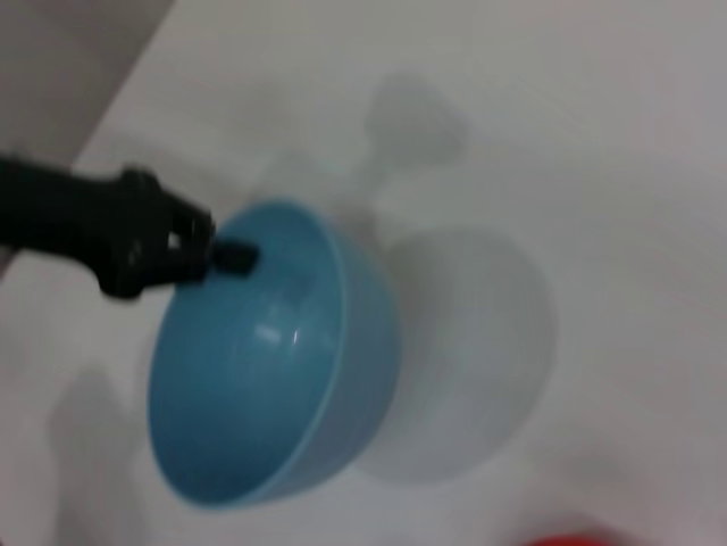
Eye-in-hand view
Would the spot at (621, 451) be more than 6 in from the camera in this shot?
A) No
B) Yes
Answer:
B
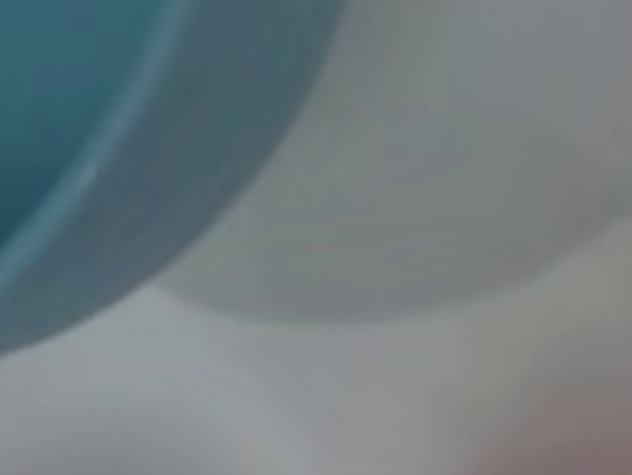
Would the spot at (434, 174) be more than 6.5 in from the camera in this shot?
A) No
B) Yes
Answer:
B
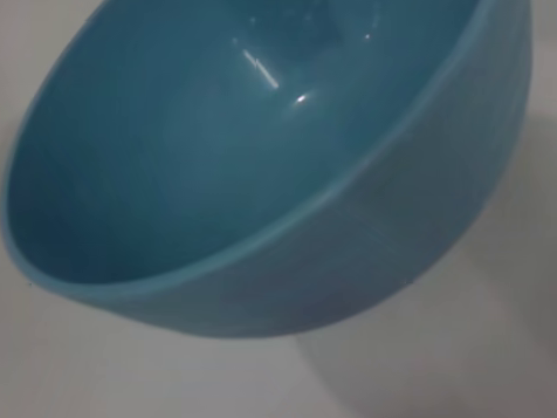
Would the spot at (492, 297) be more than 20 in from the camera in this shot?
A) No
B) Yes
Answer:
A
